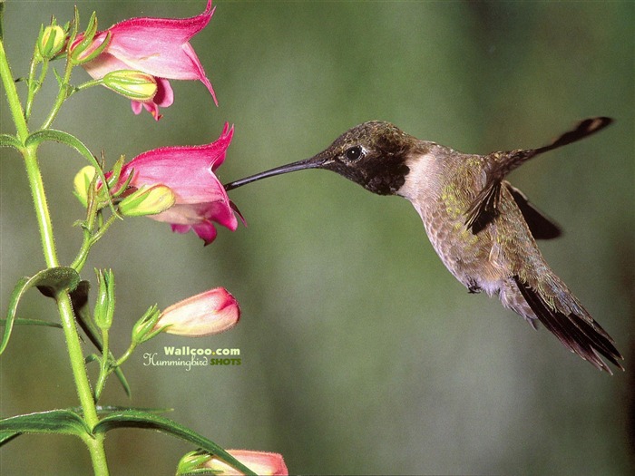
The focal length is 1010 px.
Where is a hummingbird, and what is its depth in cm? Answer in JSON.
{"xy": [473, 220], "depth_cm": 20.4}
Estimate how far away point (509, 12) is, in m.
0.266
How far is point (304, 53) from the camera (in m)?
0.280
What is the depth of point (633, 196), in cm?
26.6
